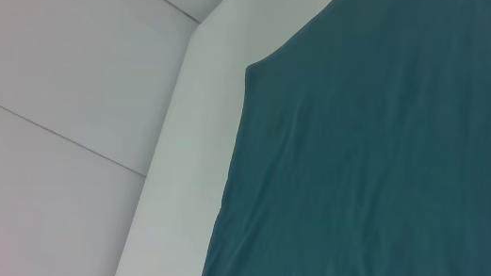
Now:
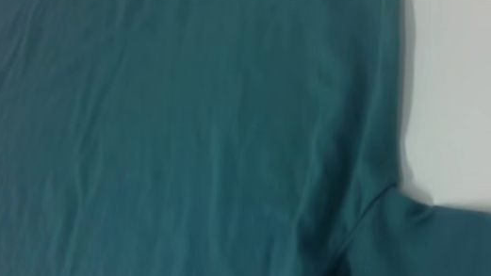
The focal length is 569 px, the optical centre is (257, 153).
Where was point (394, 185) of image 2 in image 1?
out of view
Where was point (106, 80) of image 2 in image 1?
[382, 174]
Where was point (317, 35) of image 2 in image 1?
out of view
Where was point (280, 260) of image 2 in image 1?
out of view
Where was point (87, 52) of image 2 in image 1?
[358, 146]
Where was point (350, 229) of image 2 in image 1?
out of view
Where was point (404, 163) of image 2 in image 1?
out of view
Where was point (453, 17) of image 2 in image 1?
out of view
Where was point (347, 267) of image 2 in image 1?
out of view
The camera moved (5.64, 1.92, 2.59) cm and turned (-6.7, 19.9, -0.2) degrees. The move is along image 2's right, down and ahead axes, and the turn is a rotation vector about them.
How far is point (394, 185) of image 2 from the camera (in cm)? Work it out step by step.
Same point in image 1: out of view, so can't triangulate
Depth ≈ 26.3 cm
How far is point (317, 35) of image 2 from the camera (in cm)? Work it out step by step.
Same point in image 1: out of view, so can't triangulate
Depth ≈ 33.1 cm
